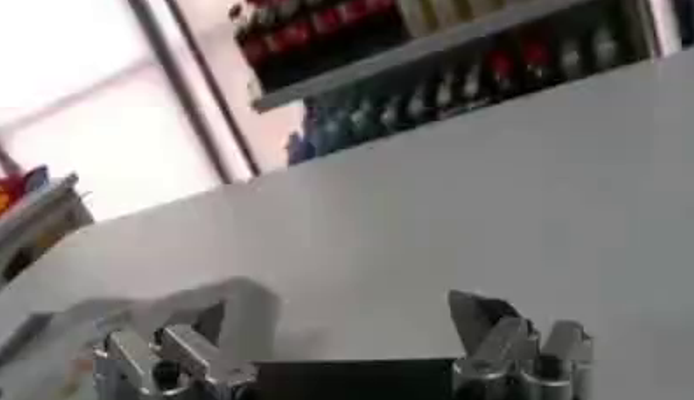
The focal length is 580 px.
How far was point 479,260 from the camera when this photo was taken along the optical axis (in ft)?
1.20

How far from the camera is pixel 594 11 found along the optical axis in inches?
52.29

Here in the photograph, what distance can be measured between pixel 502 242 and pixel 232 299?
0.692 ft

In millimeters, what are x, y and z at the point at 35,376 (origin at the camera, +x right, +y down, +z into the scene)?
(-260, 147, 473)

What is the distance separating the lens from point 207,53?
7.251ft

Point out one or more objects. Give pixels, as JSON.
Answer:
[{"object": "shirt", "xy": [92, 362]}]

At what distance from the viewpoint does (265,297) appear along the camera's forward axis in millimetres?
436

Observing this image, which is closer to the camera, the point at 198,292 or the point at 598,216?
the point at 598,216

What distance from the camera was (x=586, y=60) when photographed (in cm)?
125.9

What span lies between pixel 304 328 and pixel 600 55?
1088 millimetres

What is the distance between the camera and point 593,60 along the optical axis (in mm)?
1251

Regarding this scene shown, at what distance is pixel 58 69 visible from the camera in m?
2.48

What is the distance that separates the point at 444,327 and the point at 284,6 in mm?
1211

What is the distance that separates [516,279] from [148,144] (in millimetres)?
2435

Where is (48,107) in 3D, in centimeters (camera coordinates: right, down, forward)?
(-138.3, -42.4, 261.0)

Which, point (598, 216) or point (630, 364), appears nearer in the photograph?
point (630, 364)

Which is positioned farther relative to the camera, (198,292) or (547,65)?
(547,65)

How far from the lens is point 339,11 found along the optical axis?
4.424ft
